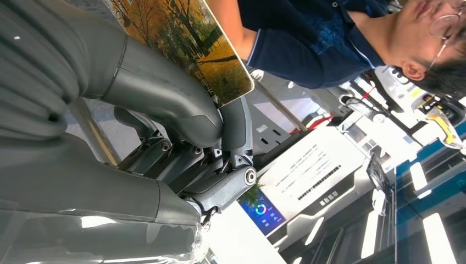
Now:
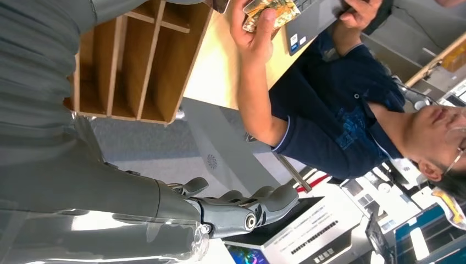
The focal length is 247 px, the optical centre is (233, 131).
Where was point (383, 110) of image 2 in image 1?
[364, 18]
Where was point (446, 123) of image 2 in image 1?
[430, 15]
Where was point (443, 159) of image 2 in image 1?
[427, 54]
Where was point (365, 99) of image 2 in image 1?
[344, 7]
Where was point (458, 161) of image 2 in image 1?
[442, 53]
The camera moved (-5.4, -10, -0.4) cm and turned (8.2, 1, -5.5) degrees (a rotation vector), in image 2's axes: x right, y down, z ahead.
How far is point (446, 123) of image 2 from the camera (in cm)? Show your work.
Match in image 1: (430, 15)
Lens distortion: small
With the camera's turn undone = (430, 15) rotated by (-8.2, -1, 5.5) degrees = (422, 74)
Shift in y = 74 − 123 = -49 px
Pixels from centre = 74 − 131 = -57 px
Depth = (focal length × move down − pixels from centre × move ahead) ÷ shift = (247 × (-10) − (-57) × (-0.4)) ÷ (-49) = (-2470 − 22.8) ÷ (-49) = -2492.8 ÷ (-49) = 50.9 cm
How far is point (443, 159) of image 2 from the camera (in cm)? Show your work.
Match in image 1: (427, 54)
Lens distortion: small
With the camera's turn undone = (427, 54) rotated by (-8.2, -1, 5.5) degrees = (419, 110)
Shift in y = 110 − 159 = -49 px
Pixels from centre = 110 − 131 = -21 px
Depth = (focal length × move down − pixels from centre × move ahead) ÷ shift = (247 × (-10) − (-21) × (-0.4)) ÷ (-49) = (-2470 − 8.4) ÷ (-49) = -2478.4 ÷ (-49) = 50.6 cm
